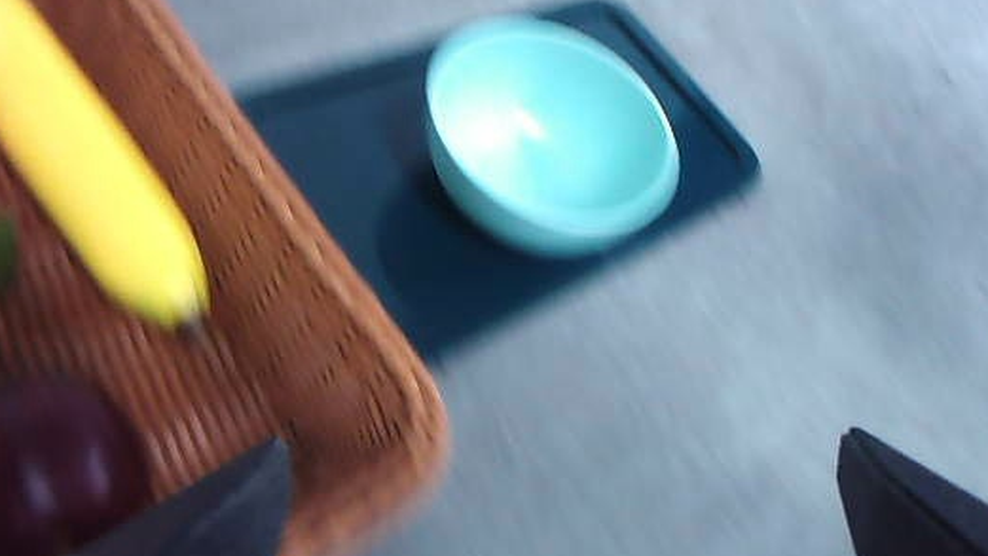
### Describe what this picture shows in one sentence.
A gripper's two dark fingertips are seen above a grey surface with a brown woven basket holding a yellow item and a dark purple round item, next to a turquoise bowl on a dark blue tray or board.

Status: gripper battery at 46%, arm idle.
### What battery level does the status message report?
46%

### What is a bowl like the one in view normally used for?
Holding food

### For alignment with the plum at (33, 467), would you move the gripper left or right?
left

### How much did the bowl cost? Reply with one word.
Unknown

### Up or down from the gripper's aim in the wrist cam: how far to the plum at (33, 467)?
down 6.9 centimeters

